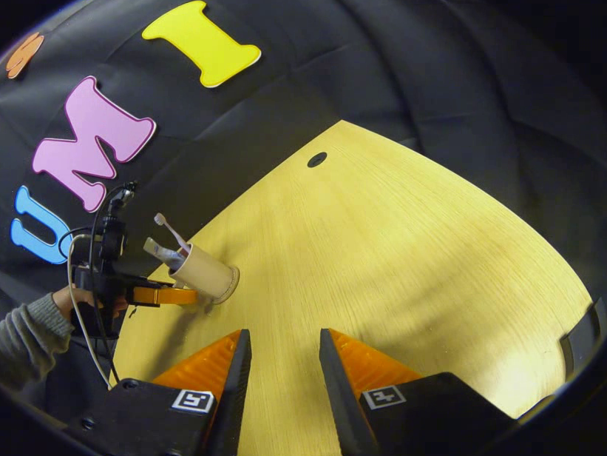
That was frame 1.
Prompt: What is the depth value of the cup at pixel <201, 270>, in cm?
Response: roughly 36 cm

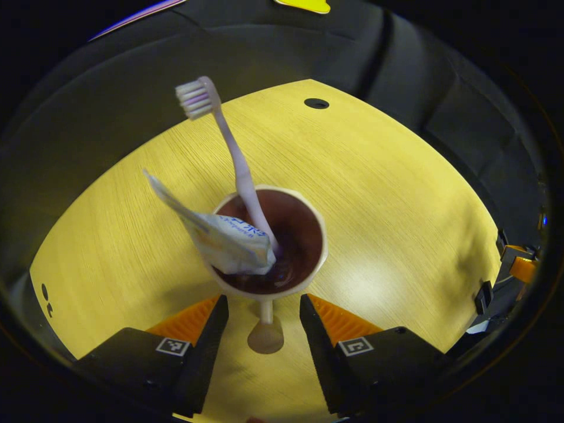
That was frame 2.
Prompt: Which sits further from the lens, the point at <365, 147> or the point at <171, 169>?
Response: the point at <365, 147>

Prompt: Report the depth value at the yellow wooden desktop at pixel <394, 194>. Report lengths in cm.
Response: roughly 25 cm

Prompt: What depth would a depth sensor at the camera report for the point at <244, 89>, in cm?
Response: roughly 33 cm

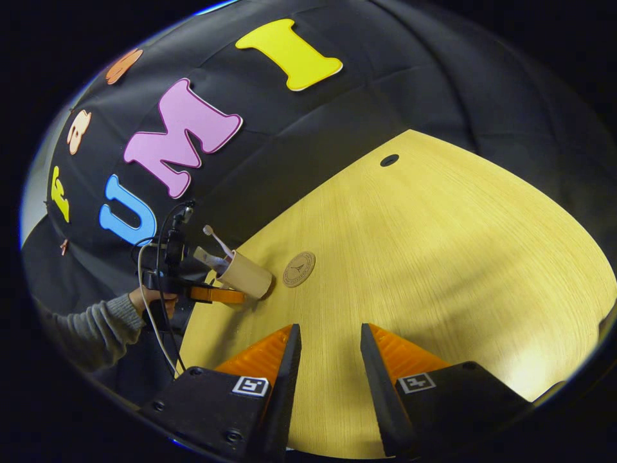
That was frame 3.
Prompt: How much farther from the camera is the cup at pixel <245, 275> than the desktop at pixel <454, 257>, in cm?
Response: roughly 19 cm

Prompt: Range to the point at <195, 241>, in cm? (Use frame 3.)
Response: roughly 76 cm

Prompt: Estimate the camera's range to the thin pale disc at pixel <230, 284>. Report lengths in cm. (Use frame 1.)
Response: roughly 40 cm

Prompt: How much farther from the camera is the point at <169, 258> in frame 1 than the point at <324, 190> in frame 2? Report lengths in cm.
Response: 11 cm

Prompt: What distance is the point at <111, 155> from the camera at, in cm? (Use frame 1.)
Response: roughly 44 cm

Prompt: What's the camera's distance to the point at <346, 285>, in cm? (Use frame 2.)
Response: roughly 20 cm

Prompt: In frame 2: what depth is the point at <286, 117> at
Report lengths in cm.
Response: roughly 32 cm

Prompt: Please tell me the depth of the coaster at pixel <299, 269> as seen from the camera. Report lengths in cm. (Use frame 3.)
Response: roughly 40 cm

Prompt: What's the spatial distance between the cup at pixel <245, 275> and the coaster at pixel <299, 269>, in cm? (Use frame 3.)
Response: roughly 11 cm

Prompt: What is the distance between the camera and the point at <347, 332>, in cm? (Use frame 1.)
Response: roughly 22 cm

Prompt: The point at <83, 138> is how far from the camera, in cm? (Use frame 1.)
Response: roughly 37 cm

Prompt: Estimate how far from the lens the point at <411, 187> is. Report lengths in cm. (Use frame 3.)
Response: roughly 33 cm

